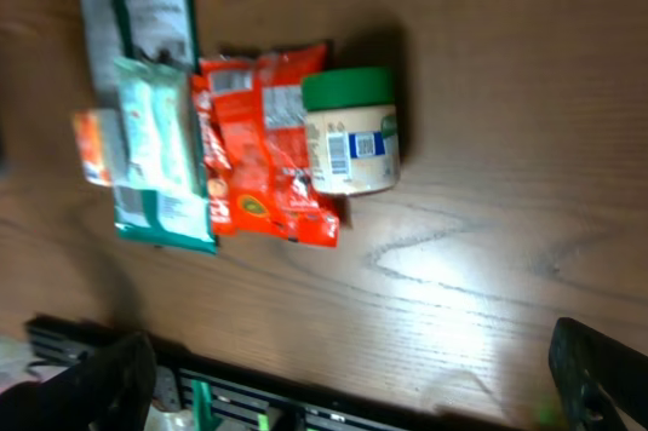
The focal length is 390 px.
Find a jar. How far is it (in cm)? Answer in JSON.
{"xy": [348, 96], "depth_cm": 25.4}
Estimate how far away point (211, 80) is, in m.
0.324
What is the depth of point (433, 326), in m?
0.351
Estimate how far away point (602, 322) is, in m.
0.296
